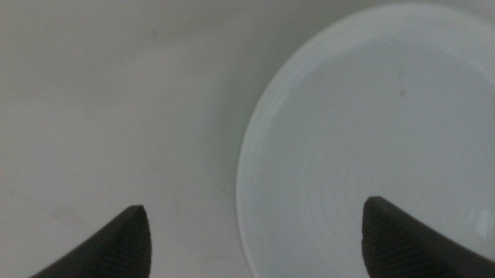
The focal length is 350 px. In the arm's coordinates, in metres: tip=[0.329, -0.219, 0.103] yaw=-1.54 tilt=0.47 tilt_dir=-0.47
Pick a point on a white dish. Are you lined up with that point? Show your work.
White dish: at (372, 123)
Where the gripper would land: (225, 204)
Error right in the picture ≈ 0.082 m
Error up in the picture ≈ 0.040 m
Picture right, in the arm's axes = (cos(yaw), sin(yaw)) = (cos(-1.54), sin(-1.54)) = (0.031, -1.000)
Picture up, in the arm's axes = (-sin(yaw), cos(yaw)) = (1.000, 0.031)
Move = error right × picture right + error up × picture up = 0.082 × (0.031, -1.000) + 0.040 × (1.000, 0.031) = (0.043, -0.081) m
New position = tip + move = (0.329, -0.219) + (0.043, -0.081) = (0.372, -0.300) m
Length of the move = √(0.043² + (-0.081)²) = 0.092 m
Lined up (within 0.02 m)? 0.092 ≥ 0.02, so no
